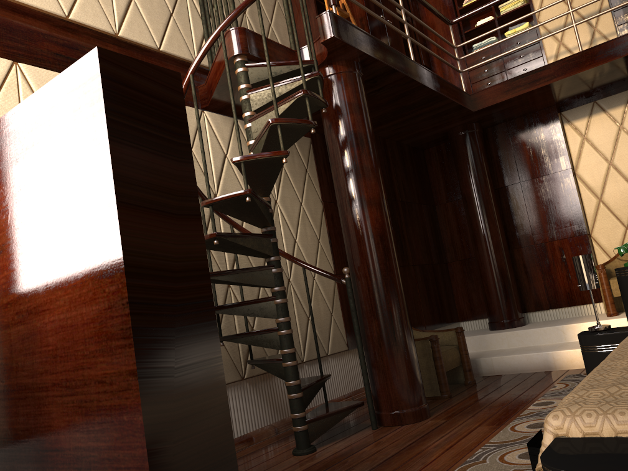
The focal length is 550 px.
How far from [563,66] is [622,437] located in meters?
3.95

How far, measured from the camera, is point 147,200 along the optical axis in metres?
1.61

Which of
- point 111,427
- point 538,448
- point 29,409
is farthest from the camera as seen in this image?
point 29,409

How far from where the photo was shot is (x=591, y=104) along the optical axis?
16.3 ft

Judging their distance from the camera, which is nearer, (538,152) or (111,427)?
(111,427)

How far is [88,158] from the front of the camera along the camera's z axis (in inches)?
63.0

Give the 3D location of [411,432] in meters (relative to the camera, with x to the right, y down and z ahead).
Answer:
(0.52, 1.04, 2.93)

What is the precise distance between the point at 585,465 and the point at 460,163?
442 cm

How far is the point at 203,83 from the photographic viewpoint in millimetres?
3864

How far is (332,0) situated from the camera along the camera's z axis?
129 inches

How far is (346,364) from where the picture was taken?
4332 millimetres

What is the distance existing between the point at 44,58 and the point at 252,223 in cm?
140

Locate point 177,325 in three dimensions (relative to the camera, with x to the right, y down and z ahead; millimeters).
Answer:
(-394, 260, 1589)

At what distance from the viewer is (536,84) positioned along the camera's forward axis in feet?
14.9

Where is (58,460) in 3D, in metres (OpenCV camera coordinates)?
(-0.78, 0.68, 1.68)

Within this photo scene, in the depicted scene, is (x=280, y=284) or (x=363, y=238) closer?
(x=280, y=284)

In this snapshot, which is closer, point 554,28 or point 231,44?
point 231,44

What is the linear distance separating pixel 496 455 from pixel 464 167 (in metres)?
3.38

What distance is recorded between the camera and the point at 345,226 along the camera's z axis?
336cm

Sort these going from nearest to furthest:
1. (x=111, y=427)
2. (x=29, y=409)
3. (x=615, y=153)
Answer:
(x=111, y=427)
(x=29, y=409)
(x=615, y=153)

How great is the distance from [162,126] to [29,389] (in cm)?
95

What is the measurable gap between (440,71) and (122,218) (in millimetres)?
5058

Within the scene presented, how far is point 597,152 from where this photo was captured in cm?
495
